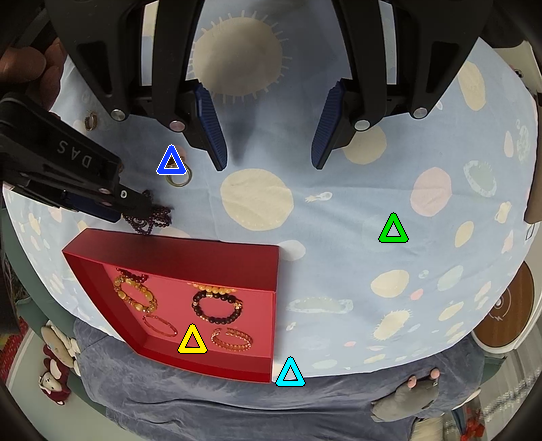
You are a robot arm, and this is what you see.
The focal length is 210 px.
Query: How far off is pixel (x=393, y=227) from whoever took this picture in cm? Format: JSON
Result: {"result_cm": 15.6}
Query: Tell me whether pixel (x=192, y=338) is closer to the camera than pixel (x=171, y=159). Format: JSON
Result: {"result": false}
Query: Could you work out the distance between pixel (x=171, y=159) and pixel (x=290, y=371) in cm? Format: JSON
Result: {"result_cm": 40.0}
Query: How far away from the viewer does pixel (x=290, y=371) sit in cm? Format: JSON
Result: {"result_cm": 32.4}
